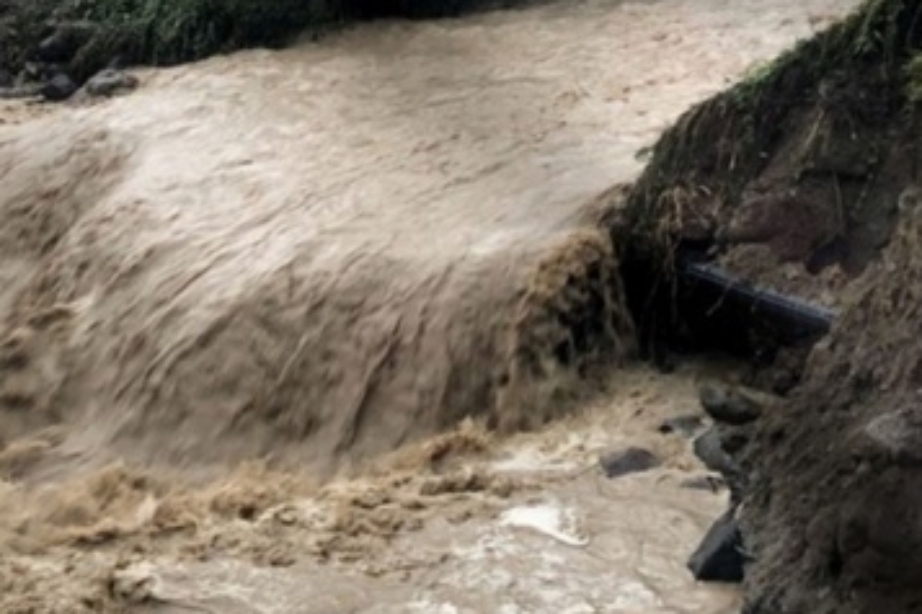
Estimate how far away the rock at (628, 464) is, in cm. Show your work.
Opposite edges: (599, 467), (656, 454)
True span ≈ 25.8 cm
Apparent span = √((656 − 599)² + (467 − 454)²) = 58 px
Focal length ≈ 1640 px
Distance = focal length × true span / apparent span = 1640 × 25.8 / 58 = 729.5 cm
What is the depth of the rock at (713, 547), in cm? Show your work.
Opposite edges: (729, 510), (729, 583)
True span ≈ 27.0 cm
Apparent span = 583 − 510 = 73 px
Distance = focal length × true span / apparent span = 1640 × 27.0 / 73 = 606.6 cm
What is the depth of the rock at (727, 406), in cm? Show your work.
Opposite edges: (697, 396), (764, 409)
True span ≈ 30.7 cm
Apparent span = √((764 − 697)² + (409 − 396)²) = 68 px
Distance = focal length × true span / apparent span = 1640 × 30.7 / 68 = 740.4 cm
